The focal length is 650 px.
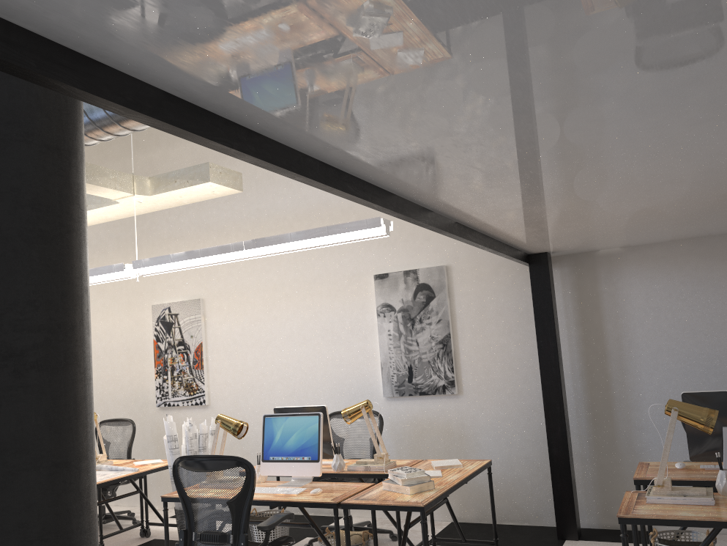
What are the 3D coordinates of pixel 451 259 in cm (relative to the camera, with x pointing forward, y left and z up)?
(604, -82, 13)

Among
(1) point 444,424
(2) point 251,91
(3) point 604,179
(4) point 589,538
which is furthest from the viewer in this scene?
(1) point 444,424

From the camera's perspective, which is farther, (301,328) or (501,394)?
(301,328)

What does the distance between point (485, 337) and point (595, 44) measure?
4.45 m

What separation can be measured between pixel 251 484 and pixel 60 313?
5.96 ft

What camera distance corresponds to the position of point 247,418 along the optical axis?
6942mm

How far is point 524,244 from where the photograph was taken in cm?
477

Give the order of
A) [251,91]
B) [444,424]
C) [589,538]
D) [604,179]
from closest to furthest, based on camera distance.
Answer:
[251,91] → [604,179] → [589,538] → [444,424]

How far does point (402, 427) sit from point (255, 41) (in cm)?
514

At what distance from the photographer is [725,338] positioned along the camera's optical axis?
4.99m

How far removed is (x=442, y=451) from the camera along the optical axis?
5.94 meters

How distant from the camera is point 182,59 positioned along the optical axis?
1487 mm

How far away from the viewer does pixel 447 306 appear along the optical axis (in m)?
5.97

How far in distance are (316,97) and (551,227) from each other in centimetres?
273

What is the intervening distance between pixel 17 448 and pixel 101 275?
4.08 metres

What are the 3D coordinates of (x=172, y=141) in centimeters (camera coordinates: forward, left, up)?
(771, 226, 155)

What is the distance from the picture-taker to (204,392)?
23.5 ft

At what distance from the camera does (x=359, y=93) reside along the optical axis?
1.76 m

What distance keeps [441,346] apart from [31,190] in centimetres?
435

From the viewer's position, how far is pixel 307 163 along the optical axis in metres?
2.25

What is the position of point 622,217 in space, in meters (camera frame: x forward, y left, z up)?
(3.97, -1.58, 0.34)

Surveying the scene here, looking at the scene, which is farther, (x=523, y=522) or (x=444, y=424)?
(x=444, y=424)

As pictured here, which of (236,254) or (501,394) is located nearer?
(236,254)
